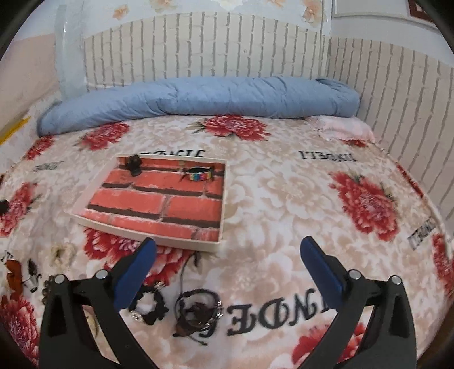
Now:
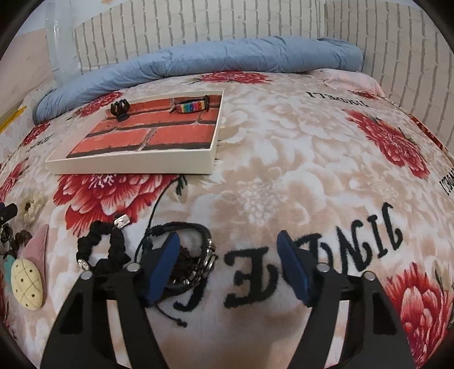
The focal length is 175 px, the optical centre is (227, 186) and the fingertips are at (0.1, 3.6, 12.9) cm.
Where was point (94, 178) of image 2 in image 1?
[123, 241]
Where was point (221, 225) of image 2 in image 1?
[225, 290]
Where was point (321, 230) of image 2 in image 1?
[284, 296]
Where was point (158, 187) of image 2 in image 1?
[180, 259]
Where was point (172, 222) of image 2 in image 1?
[195, 289]
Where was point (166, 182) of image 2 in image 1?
[186, 255]
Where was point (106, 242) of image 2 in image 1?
[148, 297]
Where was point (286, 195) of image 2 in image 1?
[266, 272]
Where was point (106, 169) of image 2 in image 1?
[134, 237]
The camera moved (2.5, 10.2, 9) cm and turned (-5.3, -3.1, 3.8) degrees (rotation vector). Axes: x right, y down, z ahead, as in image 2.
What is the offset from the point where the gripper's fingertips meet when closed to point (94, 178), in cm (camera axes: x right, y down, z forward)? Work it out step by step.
In image 1: (123, 241)
Lens distortion: too large to triangulate
Depth ≈ 20.7 cm
Right of the camera ≈ -19.9 cm
Down from the camera ≈ -1.1 cm
Offset = (right, down, depth) - fingertips = (-19.9, -1.1, 20.7) - (0.1, 3.6, 12.9) = (-20.0, -4.7, 7.8) cm
Would the fingertips close on that exact spot? no
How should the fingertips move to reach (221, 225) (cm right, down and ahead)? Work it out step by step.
In image 1: (225, 290)
Lens distortion: too large to triangulate
Depth ≈ 15.9 cm
Right of the camera = (x - centre x) × depth / focal length = (221 - 227) × 15.9 / 175 = -0.5 cm
Down from the camera = (y - centre y) × depth / focal length = (225 - 186) × 15.9 / 175 = 3.5 cm
Offset = (right, down, depth) - fingertips = (-0.5, 3.5, 15.9) - (0.1, 3.6, 12.9) = (-0.6, -0.1, 3.0) cm
Would the fingertips close on that exact spot? no
